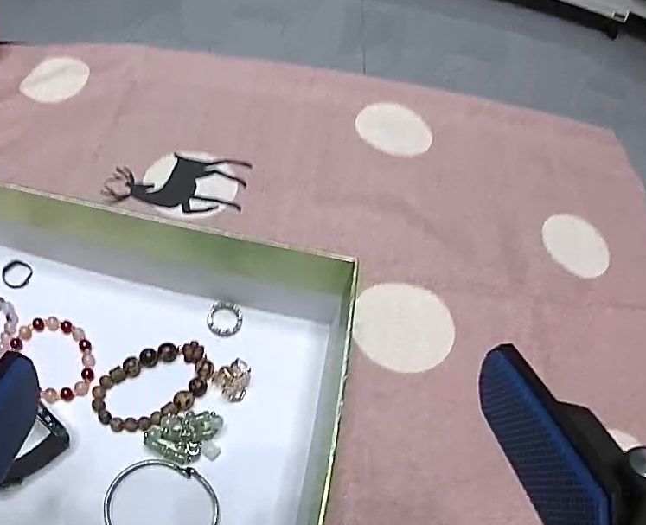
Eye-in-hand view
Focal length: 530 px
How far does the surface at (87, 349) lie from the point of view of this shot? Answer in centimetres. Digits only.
29.6
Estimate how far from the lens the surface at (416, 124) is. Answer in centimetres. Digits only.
48.2
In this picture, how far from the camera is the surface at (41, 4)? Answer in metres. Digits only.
1.273
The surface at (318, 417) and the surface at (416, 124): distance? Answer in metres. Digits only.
0.300
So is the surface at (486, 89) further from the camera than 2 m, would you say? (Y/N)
N.
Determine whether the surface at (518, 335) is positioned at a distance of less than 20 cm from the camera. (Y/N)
N.
